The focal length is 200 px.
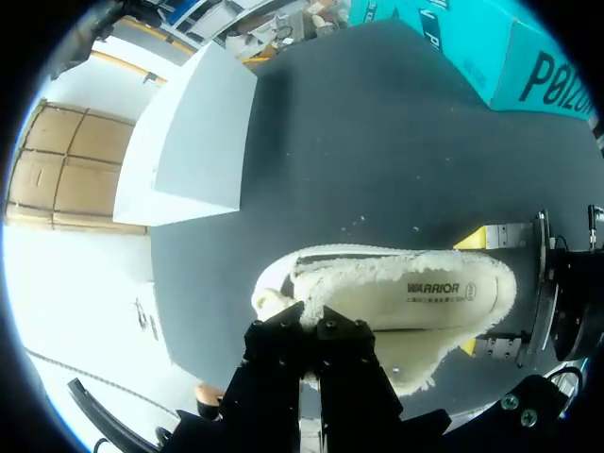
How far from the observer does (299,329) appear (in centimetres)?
8.4

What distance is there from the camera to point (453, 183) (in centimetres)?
16.6

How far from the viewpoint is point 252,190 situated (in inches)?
11.04

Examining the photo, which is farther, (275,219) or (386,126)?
(275,219)

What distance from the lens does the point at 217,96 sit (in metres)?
0.228

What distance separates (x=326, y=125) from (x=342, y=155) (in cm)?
5.4

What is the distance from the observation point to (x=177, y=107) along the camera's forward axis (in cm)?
17.1

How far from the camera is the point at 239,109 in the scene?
27.5 cm

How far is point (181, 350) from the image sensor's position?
0.367 metres

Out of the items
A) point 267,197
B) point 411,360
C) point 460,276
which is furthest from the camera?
point 267,197

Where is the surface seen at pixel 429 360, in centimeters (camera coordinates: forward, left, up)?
(9.6, -8.3, -8.7)

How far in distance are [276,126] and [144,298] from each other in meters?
1.147

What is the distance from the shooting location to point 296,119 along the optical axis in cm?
25.8

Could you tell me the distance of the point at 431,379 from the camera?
150 mm

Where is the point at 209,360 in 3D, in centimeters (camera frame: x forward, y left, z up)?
(31.1, 20.2, -26.3)

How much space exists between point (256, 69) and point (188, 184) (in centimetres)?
32.8

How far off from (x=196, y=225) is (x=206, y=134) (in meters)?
0.183

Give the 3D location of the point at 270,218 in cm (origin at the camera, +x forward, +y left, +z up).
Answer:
(26.2, 5.0, 1.9)

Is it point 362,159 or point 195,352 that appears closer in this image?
point 362,159

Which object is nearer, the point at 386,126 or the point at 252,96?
the point at 386,126

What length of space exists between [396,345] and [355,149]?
208mm

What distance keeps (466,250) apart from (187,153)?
0.316 m

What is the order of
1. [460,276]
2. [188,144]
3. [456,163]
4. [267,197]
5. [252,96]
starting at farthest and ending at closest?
[252,96] > [267,197] > [188,144] > [456,163] > [460,276]
